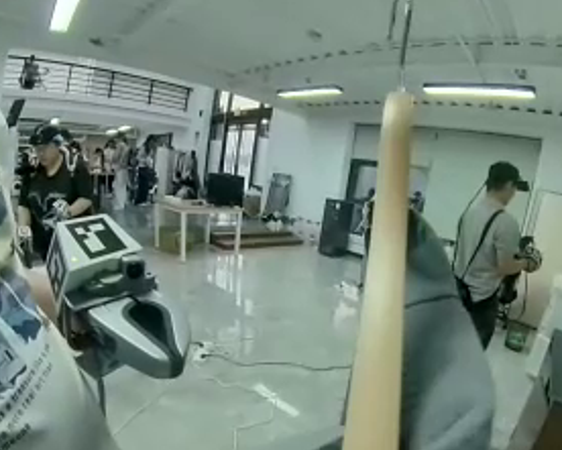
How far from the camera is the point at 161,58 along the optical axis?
4.547m

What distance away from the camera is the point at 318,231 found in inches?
213.83

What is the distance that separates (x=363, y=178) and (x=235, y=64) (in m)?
2.632

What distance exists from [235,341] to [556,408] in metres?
2.133

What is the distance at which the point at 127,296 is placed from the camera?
301 millimetres

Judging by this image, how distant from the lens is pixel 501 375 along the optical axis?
181.9 cm

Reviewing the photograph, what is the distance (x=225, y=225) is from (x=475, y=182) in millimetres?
4024

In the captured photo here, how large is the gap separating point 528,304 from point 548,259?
640mm

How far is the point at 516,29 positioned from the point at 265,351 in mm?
3350

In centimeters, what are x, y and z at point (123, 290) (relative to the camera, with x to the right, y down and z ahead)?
(-15.6, 5.9, 29.9)

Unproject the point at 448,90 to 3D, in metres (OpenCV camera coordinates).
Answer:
(1.617, -1.447, 2.741)

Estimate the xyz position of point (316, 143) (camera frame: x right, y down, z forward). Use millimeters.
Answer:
(594, -1467, 5524)

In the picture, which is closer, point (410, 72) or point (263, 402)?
point (263, 402)

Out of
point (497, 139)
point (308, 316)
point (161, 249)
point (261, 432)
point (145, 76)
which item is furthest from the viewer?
point (145, 76)

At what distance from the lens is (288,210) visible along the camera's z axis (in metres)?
5.862

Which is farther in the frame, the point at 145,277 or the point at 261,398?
the point at 261,398

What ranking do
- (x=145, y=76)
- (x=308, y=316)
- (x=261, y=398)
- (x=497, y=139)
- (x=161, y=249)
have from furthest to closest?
(x=145, y=76) → (x=161, y=249) → (x=497, y=139) → (x=308, y=316) → (x=261, y=398)

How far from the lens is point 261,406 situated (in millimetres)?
1609

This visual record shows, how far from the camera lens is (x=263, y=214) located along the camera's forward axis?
19.391 ft

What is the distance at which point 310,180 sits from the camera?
556.0cm

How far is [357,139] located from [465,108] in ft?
5.969

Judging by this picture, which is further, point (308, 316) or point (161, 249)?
point (161, 249)

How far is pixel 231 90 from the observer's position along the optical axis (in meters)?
4.943
